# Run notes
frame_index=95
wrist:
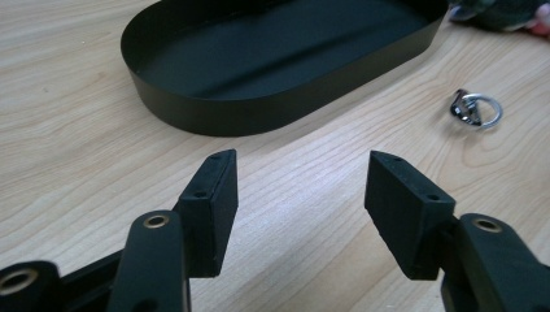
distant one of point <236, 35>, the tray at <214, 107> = point <236, 35>
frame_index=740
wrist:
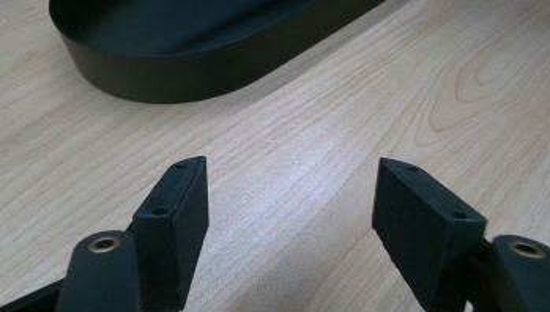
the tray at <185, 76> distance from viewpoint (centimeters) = 17.7
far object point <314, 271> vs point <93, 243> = point <314, 271>
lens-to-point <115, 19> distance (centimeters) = 24.0
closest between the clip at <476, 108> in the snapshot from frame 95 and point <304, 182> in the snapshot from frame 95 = point <304, 182> in the snapshot from frame 95
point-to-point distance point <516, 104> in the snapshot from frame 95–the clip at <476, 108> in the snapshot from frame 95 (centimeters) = 4.7
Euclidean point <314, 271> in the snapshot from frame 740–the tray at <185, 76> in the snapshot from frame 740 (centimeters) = 11.5
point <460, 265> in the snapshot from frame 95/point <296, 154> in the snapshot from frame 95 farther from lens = point <296, 154> in the snapshot from frame 95
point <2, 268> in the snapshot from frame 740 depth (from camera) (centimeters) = 13.0
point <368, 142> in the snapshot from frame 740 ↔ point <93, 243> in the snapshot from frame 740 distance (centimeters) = 13.8
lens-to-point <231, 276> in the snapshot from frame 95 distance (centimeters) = 13.0
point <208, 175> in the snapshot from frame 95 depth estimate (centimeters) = 8.3
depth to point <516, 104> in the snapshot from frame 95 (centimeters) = 21.1
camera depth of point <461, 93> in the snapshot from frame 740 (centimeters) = 19.6
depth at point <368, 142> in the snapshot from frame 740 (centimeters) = 17.3
